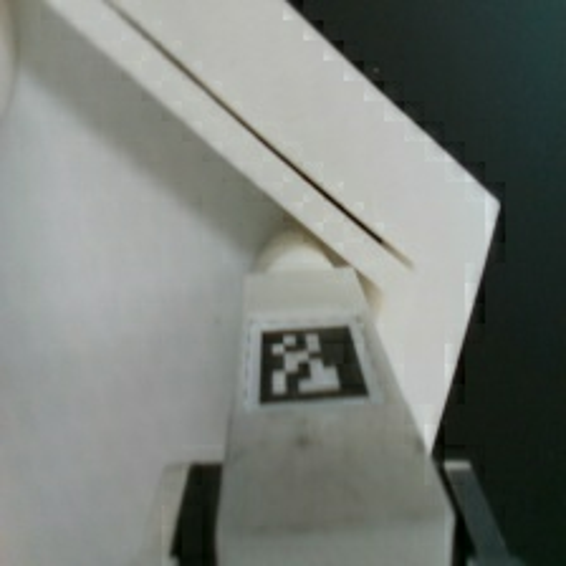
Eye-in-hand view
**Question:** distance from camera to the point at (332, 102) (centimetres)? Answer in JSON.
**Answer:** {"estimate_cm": 11.5}

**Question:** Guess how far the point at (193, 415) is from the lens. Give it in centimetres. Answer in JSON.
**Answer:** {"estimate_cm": 14.7}

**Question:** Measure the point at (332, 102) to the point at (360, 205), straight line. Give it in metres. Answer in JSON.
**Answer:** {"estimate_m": 0.019}

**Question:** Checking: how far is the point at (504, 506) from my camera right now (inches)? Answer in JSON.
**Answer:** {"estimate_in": 6.5}

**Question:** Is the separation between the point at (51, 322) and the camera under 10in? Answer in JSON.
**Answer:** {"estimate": true}

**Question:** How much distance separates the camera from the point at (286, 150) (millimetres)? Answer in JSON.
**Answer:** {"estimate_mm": 115}

